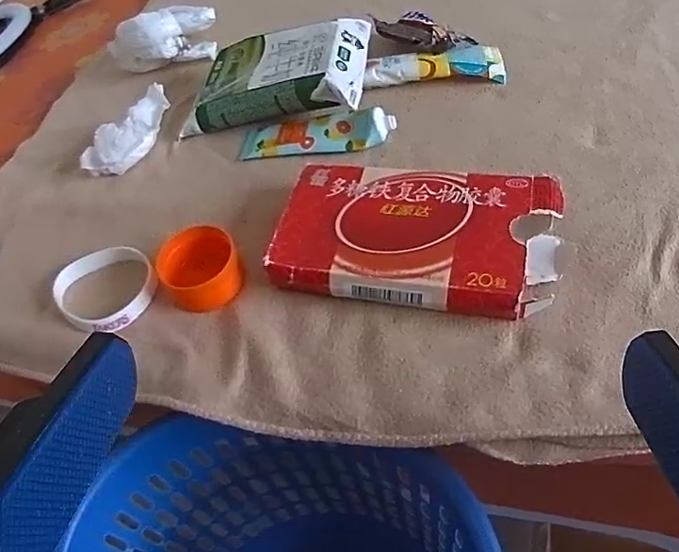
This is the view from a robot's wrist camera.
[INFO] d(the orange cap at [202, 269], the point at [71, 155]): 0.20 meters
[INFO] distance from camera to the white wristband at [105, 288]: 0.34 meters
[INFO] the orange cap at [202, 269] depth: 0.33 meters
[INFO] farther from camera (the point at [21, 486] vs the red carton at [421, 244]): the red carton at [421, 244]
